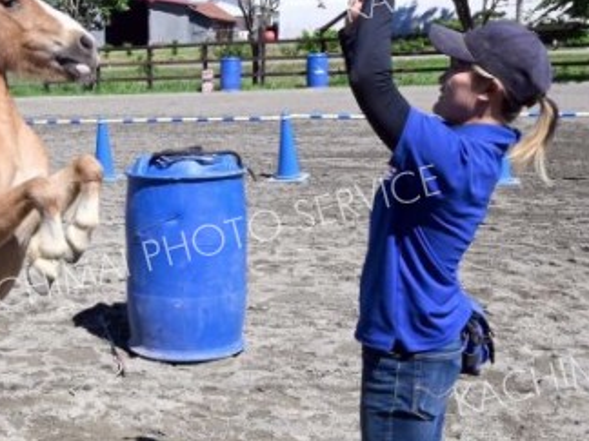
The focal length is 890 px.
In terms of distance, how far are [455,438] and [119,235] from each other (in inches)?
186

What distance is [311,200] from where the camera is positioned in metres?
9.70

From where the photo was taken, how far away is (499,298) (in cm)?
638

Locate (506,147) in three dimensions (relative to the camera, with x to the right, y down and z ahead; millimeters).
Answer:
(614, -210, 2692)

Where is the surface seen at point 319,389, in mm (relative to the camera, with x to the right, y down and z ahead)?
(133, 924, 4864)

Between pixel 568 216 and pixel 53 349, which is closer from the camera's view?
pixel 53 349

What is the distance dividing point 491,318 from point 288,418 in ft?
6.58

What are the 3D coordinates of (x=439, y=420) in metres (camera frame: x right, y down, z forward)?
(0.44, 0.61, 2.75)

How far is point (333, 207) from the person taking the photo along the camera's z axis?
9347mm

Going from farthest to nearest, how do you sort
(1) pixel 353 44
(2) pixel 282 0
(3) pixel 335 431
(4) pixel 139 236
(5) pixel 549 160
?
(2) pixel 282 0 → (5) pixel 549 160 → (4) pixel 139 236 → (3) pixel 335 431 → (1) pixel 353 44

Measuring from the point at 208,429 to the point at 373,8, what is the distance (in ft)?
8.27

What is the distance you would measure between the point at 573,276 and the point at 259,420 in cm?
332

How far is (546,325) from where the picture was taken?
19.1 ft

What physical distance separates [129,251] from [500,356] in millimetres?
2283

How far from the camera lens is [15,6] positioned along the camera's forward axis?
9.94 feet

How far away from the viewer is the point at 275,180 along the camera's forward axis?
10.8 m

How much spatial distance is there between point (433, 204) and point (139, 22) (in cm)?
4985

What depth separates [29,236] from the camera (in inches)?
117

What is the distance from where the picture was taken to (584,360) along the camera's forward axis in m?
5.23

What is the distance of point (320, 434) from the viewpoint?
430 centimetres

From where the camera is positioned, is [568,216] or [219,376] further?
[568,216]

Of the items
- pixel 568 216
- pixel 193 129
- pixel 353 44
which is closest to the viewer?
pixel 353 44

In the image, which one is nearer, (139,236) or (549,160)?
(139,236)
